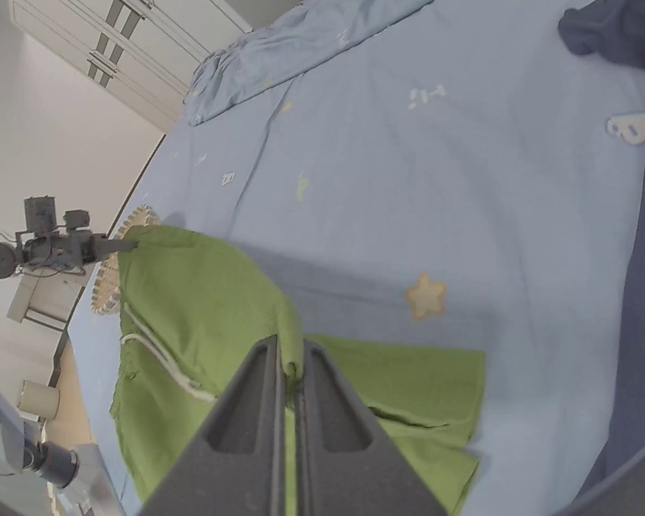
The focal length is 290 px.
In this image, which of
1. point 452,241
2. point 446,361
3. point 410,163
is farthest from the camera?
point 410,163

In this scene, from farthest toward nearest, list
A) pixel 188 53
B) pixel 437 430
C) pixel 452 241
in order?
pixel 188 53 → pixel 452 241 → pixel 437 430

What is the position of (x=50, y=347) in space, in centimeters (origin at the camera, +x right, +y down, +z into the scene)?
(-298.4, 119.8, 237.5)

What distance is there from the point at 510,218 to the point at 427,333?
11.1 centimetres

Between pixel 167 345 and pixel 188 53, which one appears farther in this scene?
pixel 188 53

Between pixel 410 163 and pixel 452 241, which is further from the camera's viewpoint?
pixel 410 163

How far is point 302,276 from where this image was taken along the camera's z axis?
0.320 metres

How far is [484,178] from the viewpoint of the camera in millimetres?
233

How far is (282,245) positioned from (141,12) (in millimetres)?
1546

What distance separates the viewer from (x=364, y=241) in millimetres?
289

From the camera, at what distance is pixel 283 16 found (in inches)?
30.16

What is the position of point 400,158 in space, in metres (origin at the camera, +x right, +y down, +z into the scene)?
(0.087, -0.106, 0.298)

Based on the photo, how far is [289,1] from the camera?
109.4 cm

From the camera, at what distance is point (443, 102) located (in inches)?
11.26

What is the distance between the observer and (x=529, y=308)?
0.601ft

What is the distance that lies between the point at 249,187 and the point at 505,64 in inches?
16.19

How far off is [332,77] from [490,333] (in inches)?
18.65

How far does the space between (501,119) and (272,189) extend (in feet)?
1.029

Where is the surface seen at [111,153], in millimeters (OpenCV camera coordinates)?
(-1961, -905, 2097)

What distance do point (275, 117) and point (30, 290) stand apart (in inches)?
138.10

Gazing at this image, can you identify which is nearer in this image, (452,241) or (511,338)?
(511,338)

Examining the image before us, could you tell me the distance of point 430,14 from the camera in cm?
35.5

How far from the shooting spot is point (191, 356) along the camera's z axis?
12.15 inches
